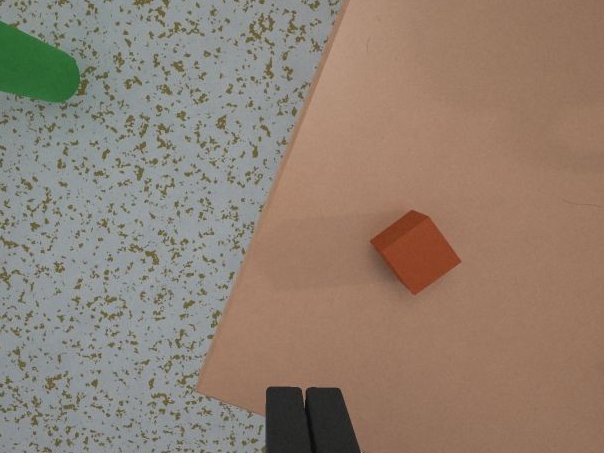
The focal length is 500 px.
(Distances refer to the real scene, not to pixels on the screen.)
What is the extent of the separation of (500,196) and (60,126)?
804 millimetres

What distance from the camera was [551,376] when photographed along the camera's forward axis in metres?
0.28

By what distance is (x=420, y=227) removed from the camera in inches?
9.31

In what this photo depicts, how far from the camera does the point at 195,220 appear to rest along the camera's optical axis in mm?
898

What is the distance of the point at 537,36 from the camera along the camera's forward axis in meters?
0.25

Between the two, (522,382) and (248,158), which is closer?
(522,382)

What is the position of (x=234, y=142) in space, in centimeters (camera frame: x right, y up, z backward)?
(-12.0, 14.8, -88.2)

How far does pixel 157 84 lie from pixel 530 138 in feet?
2.38

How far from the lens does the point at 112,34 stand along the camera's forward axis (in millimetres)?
838

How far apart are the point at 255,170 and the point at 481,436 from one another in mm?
670

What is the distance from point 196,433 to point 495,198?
864 mm

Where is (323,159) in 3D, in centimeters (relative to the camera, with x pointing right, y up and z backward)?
(1.0, 3.4, -25.5)

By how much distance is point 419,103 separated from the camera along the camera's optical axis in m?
0.25

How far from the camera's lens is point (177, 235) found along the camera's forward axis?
0.90m

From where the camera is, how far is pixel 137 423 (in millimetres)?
948

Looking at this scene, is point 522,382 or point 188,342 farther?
point 188,342

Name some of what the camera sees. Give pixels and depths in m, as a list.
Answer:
- cube [415,251]: 0.238 m
